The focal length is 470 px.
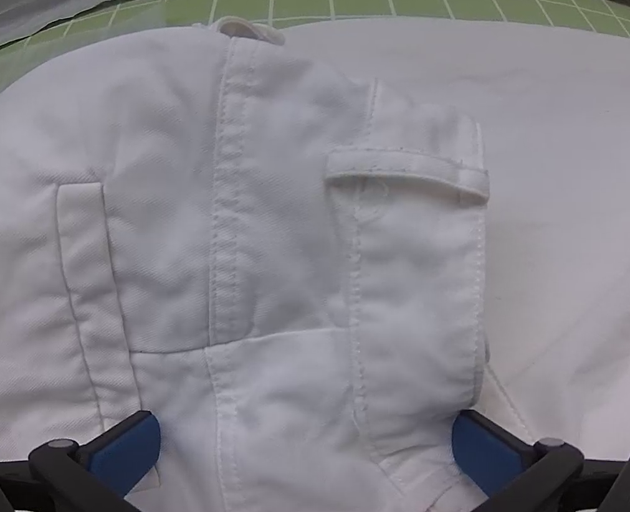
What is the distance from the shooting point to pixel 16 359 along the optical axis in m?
0.121

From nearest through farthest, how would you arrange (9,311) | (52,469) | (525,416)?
(52,469)
(9,311)
(525,416)

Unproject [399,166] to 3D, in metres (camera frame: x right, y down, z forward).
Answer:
(0.022, -0.024, 0.119)

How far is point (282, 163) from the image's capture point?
0.121 metres

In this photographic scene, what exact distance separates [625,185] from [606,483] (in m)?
0.158

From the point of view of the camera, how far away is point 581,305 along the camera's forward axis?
164 millimetres

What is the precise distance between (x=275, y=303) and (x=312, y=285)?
1.1 cm

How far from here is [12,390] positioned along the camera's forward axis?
0.121 meters

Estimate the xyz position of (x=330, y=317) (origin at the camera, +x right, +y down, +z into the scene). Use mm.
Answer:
(4, 17, 131)

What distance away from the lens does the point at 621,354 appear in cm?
15.2

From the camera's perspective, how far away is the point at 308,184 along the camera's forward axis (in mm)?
122

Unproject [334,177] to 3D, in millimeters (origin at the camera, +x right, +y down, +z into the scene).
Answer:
(5, -20, 121)

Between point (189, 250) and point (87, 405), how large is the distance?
0.062m

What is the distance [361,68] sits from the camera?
0.718 feet

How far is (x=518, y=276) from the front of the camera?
17.3 cm

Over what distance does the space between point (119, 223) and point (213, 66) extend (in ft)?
0.164

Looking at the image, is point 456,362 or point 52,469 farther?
point 456,362

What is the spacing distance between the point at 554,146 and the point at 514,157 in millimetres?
24

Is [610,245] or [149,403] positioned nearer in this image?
[149,403]

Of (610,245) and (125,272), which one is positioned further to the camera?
(610,245)

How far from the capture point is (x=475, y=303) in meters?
0.123

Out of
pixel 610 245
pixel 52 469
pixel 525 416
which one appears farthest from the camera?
pixel 610 245

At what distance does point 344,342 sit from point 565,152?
0.148 meters
